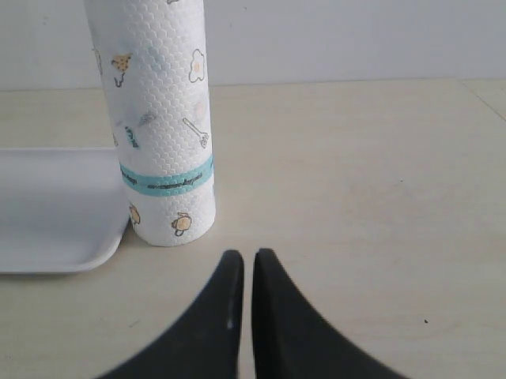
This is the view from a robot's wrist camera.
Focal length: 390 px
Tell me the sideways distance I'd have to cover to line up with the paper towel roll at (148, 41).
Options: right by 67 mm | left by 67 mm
left by 67 mm
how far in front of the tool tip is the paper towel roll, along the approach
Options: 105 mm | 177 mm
177 mm
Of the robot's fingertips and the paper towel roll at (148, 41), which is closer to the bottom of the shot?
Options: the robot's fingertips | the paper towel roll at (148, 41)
the robot's fingertips
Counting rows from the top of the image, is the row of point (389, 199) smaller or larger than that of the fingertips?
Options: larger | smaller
smaller
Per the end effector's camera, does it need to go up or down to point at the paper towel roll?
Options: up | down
up
